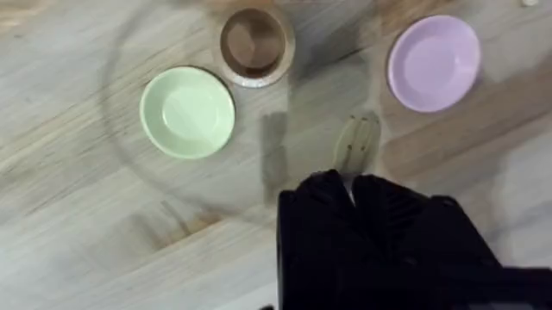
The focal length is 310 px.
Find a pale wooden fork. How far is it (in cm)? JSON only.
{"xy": [355, 143], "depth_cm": 19.1}
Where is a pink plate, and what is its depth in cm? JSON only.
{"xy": [433, 62], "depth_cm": 27.2}
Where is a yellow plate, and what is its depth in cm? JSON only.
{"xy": [187, 113], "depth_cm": 27.6}
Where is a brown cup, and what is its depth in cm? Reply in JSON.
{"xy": [252, 45], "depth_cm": 25.4}
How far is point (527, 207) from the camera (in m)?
0.331
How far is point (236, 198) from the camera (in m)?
0.308
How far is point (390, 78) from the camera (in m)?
0.269
